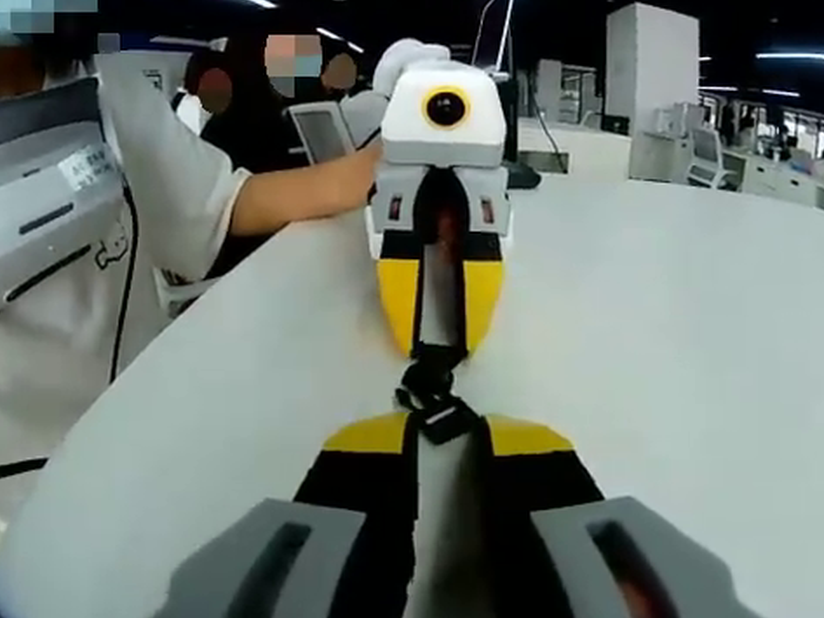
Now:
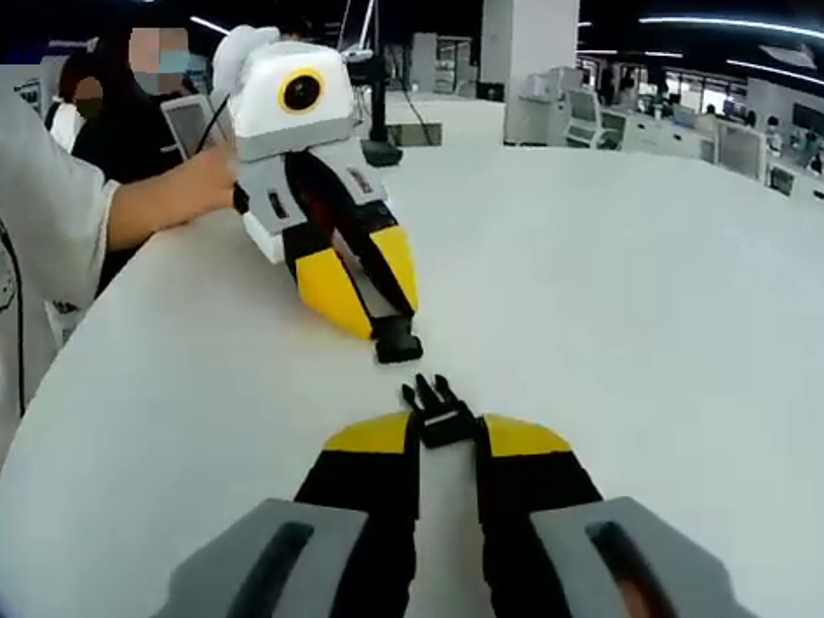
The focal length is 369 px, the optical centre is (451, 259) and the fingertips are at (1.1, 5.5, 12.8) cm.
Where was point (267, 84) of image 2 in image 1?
[412, 96]
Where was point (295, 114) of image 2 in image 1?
[438, 128]
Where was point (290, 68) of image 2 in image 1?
[434, 83]
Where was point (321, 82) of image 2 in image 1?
[466, 100]
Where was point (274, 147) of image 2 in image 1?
[415, 156]
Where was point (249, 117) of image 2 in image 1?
[393, 124]
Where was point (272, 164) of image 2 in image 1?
[412, 172]
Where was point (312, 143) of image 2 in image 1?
[458, 162]
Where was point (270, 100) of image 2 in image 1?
[414, 111]
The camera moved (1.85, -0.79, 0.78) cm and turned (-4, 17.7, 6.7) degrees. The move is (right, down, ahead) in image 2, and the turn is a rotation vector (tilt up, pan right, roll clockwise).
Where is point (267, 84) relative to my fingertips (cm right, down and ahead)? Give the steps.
Same point in image 1: (412, 96)
Lens distortion: too large to triangulate
Depth by eye ≈ 17.0 cm
Right of the camera ≈ -10.2 cm
Down from the camera ≈ -9.7 cm
Offset = (right, down, depth) - fingertips = (-10.2, -9.7, 17.0) - (1.1, 5.5, 12.8) = (-11.3, -15.2, 4.2) cm
Is that point where the fingertips would close? no
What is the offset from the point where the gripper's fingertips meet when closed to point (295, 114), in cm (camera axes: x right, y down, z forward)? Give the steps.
Same point in image 1: (438, 128)
Lens distortion: too large to triangulate
Depth by eye ≈ 18.8 cm
Right of the camera ≈ -9.0 cm
Down from the camera ≈ -8.4 cm
Offset = (right, down, depth) - fingertips = (-9.0, -8.4, 18.8) - (1.1, 5.5, 12.8) = (-10.1, -13.9, 6.0) cm
Is that point where the fingertips would close? no
